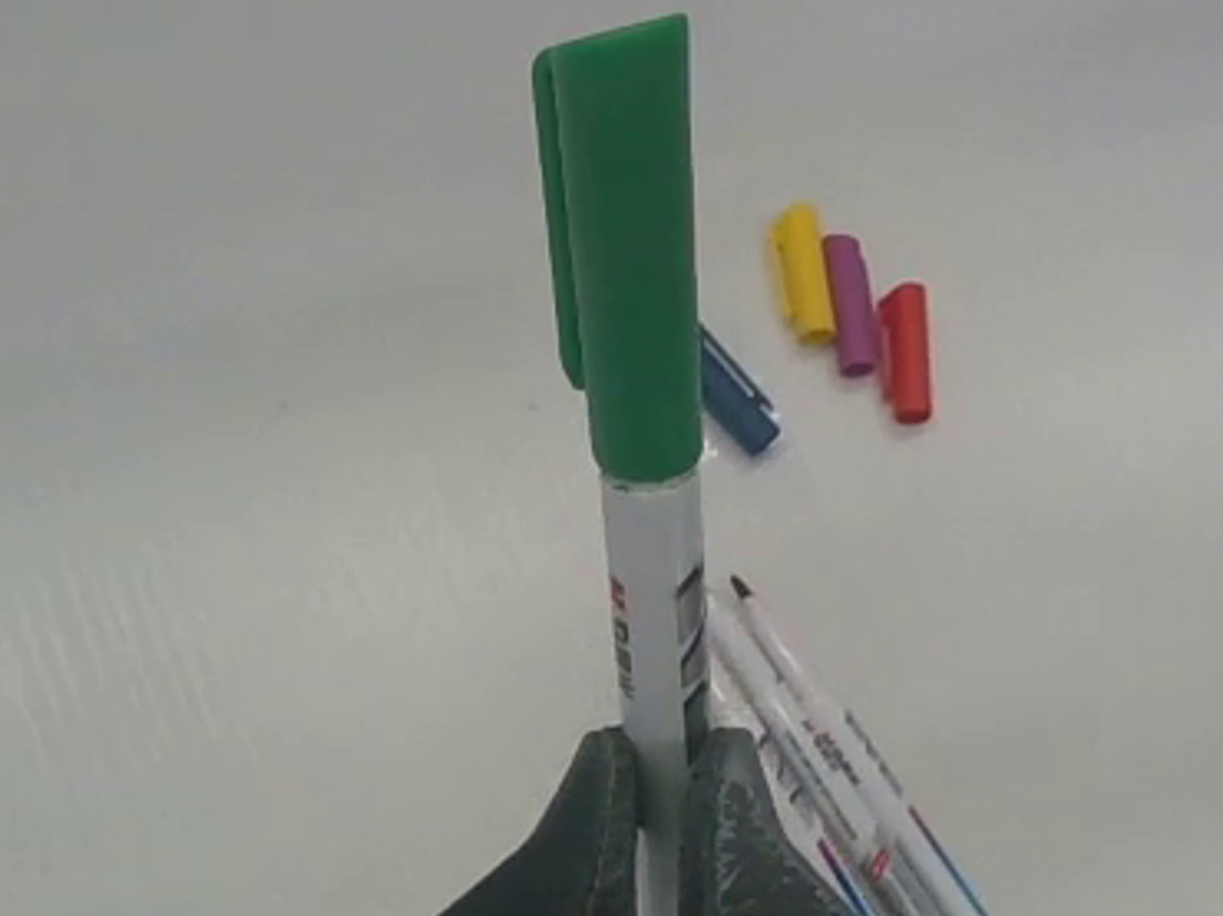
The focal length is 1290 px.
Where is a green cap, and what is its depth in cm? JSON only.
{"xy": [609, 90], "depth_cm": 10.5}
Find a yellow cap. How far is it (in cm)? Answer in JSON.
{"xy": [801, 262], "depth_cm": 36.6}
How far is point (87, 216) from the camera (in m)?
0.314
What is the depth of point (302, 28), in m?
0.352
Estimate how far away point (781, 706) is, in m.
0.317
